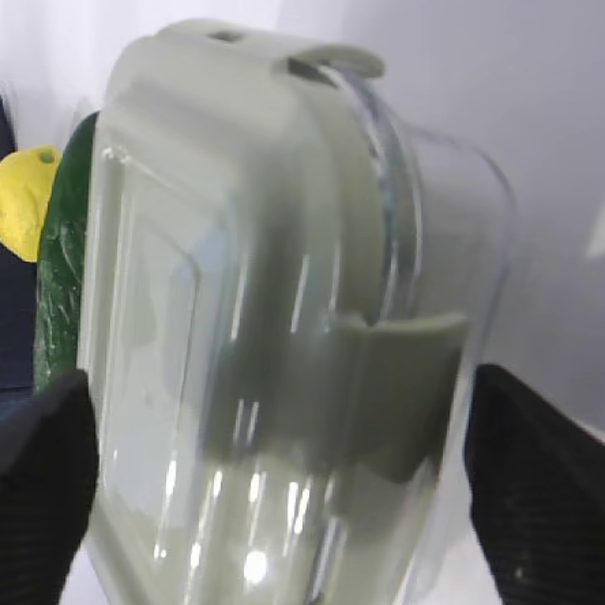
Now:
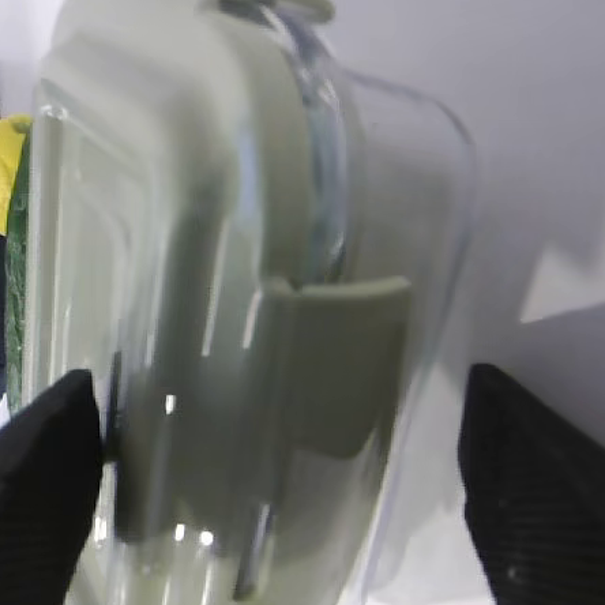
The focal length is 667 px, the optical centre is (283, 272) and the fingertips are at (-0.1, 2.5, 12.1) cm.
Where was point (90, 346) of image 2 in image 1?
[152, 373]
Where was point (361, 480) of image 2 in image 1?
[416, 497]
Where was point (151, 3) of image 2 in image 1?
[219, 62]
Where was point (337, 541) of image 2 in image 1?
[392, 555]
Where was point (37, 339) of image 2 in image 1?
[91, 367]
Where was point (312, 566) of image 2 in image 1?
[371, 577]
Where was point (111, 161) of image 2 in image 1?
[177, 202]
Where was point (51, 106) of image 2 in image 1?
[111, 150]
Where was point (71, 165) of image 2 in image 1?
[132, 204]
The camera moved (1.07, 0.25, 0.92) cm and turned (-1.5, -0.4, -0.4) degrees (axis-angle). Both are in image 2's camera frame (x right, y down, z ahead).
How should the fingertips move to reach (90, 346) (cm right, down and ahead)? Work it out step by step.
Same point in image 1: (152, 373)
Lens distortion: small
Without the rotation = (152, 373) rotated by (1.5, 0.4, 0.4) degrees = (157, 354)
Shift in x = 157 - 90 = 67 px
Pixels from centre = 157 - 283 = -126 px
Depth = (focal length × move right - pixels from centre × move ahead) / shift = (667 × 1.07 - (-126) × 0.92) / 67 = (713.69 - (-115.92)) / 67 = 829.61 / 67 = 12.4 cm
Right of the camera = (x - centre x) × depth / focal length = (90 - 283) × 12.4 / 667 = -3.6 cm
Down from the camera = (y - centre y) × depth / focal length = (346 - 272) × 12.4 / 667 = 1.4 cm
From the fingertips = (right, down, depth) - fingertips = (-3.6, 1.4, 12.4) - (-0.1, 2.5, 12.1) = (-3.5, -1.1, 0.3) cm
Is that point where the fingertips would close? maybe
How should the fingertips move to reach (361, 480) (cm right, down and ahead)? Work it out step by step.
Same point in image 1: (416, 497)
Lens distortion: small
Without the rotation = (416, 497) rotated by (1.5, 0.4, 0.4) degrees = (418, 479)
Shift in x = 418 - 361 = 57 px
Pixels from centre = 418 - 283 = 135 px
Depth = (focal length × move right - pixels from centre × move ahead) / shift = (667 × 1.07 - 135 × 0.92) / 57 = (713.69 - 124.2) / 57 = 589.49 / 57 = 10.3 cm
Right of the camera = (x - centre x) × depth / focal length = (361 - 283) × 10.3 / 667 = 1.2 cm
Down from the camera = (y - centre y) × depth / focal length = (480 - 272) × 10.3 / 667 = 3.2 cm
From the fingertips = (right, down, depth) - fingertips = (1.2, 3.2, 10.3) - (-0.1, 2.5, 12.1) = (1.3, 0.7, -1.8) cm
Is that point where the fingertips would close? yes
